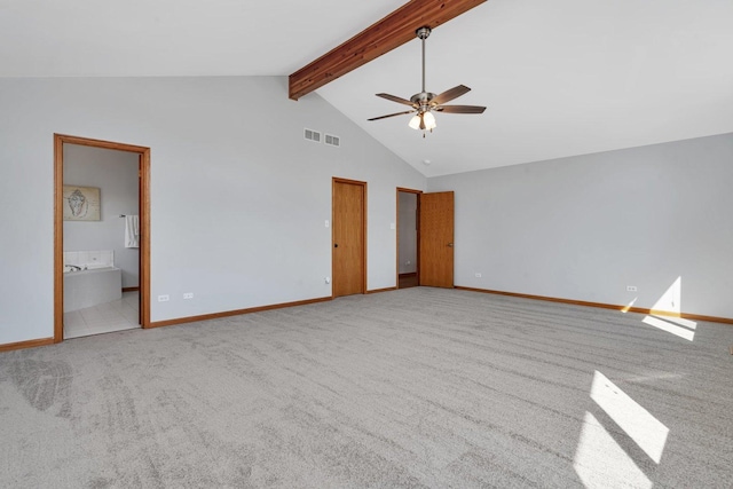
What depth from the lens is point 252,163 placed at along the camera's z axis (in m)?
5.21

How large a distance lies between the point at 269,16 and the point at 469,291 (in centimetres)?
591

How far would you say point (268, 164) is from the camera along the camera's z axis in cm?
539

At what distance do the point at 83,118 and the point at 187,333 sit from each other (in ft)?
8.67

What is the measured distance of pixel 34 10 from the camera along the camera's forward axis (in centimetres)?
252

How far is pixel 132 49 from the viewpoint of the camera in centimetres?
345

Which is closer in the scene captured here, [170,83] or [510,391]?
[510,391]

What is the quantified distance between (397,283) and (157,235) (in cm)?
484

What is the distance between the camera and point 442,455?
6.03 feet

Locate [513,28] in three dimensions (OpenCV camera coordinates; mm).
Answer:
(1578, -2320, 3762)

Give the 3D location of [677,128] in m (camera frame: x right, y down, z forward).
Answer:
(4.26, -1.59, 4.81)

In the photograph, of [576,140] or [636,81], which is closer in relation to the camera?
[636,81]

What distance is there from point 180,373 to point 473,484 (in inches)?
94.5

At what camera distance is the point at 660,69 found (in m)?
3.87

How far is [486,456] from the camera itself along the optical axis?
72.2 inches

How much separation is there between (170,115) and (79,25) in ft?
5.35

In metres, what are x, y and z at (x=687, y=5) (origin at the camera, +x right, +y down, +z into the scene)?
(2.85, -2.12, 3.11)

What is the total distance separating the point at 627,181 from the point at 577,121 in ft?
4.31

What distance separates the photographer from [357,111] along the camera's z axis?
624 centimetres

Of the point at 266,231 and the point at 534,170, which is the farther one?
the point at 534,170

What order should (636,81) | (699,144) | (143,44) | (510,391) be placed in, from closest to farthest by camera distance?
(510,391)
(143,44)
(636,81)
(699,144)

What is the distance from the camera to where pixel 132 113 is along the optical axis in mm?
4164

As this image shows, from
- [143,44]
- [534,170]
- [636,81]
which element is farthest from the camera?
[534,170]
